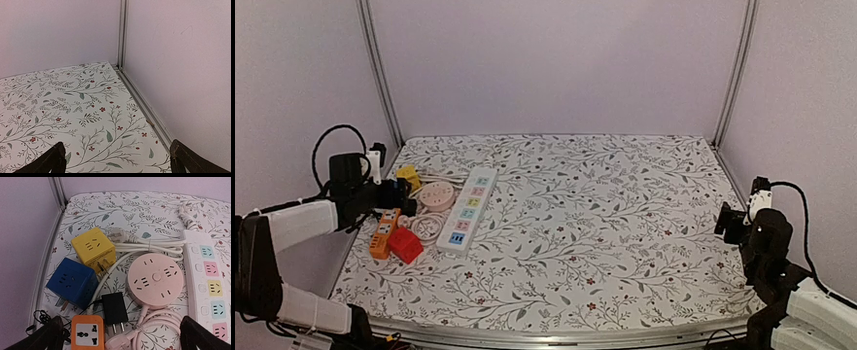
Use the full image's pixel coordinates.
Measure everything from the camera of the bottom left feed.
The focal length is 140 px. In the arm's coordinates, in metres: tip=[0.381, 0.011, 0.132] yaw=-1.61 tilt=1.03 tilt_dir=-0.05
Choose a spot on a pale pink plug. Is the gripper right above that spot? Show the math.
Pale pink plug: at (120, 341)
Spot straight below the gripper: (120, 332)
Error right in the image ~ 0.000 m
Error up in the image ~ -0.015 m
Image right, in the arm's axes = (cos(yaw), sin(yaw)) = (cos(-1.61), sin(-1.61)) = (-0.039, -0.999)
Image up, in the arm's axes = (-sin(yaw), cos(yaw)) = (0.999, -0.039)
Move = error right * image right + error up * image up = 0.000 * (-0.039, -0.999) + (-0.015) * (0.999, -0.039) = (-0.015, 0.001) m
New position = tip + move = (0.381, 0.011) + (-0.015, 0.001) = (0.366, 0.012) m
Distance to move = sqrt((-0.015)**2 + 0.001**2) = 0.015 m
Lined up (within 0.02 m)? 0.015 < 0.02, so yes
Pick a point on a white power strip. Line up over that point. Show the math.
White power strip: at (209, 282)
Spot straight below the gripper: (120, 332)
Error right in the image ~ 0.167 m
Error up in the image ~ 0.075 m
Image right, in the arm's axes = (cos(yaw), sin(yaw)) = (cos(-1.61), sin(-1.61)) = (-0.039, -0.999)
Image up, in the arm's axes = (-sin(yaw), cos(yaw)) = (0.999, -0.039)
Move = error right * image right + error up * image up = 0.167 * (-0.039, -0.999) + 0.075 * (0.999, -0.039) = (0.068, -0.170) m
New position = tip + move = (0.381, 0.011) + (0.068, -0.170) = (0.449, -0.159) m
Distance to move = sqrt(0.068**2 + (-0.170)**2) = 0.183 m
Lined up already (within 0.02 m)? 0.183 >= 0.02, so no
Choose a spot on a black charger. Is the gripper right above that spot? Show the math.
Black charger: at (115, 309)
Spot straight below the gripper: (120, 332)
Error right in the image ~ -0.009 m
Error up in the image ~ 0.036 m
Image right, in the arm's axes = (cos(yaw), sin(yaw)) = (cos(-1.61), sin(-1.61)) = (-0.039, -0.999)
Image up, in the arm's axes = (-sin(yaw), cos(yaw)) = (0.999, -0.039)
Move = error right * image right + error up * image up = -0.009 * (-0.039, -0.999) + 0.036 * (0.999, -0.039) = (0.036, 0.008) m
New position = tip + move = (0.381, 0.011) + (0.036, 0.008) = (0.417, 0.019) m
Distance to move = sqrt(0.036**2 + 0.008**2) = 0.037 m
Lined up (within 0.02 m)? 0.037 >= 0.02, so no
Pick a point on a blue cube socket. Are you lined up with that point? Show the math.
Blue cube socket: at (72, 282)
Spot straight below the gripper: (120, 332)
Error right in the image ~ -0.071 m
Error up in the image ~ 0.065 m
Image right, in the arm's axes = (cos(yaw), sin(yaw)) = (cos(-1.61), sin(-1.61)) = (-0.039, -0.999)
Image up, in the arm's axes = (-sin(yaw), cos(yaw)) = (0.999, -0.039)
Move = error right * image right + error up * image up = -0.071 * (-0.039, -0.999) + 0.065 * (0.999, -0.039) = (0.068, 0.068) m
New position = tip + move = (0.381, 0.011) + (0.068, 0.068) = (0.449, 0.079) m
Distance to move = sqrt(0.068**2 + 0.068**2) = 0.096 m
Lined up (within 0.02 m)? 0.096 >= 0.02, so no
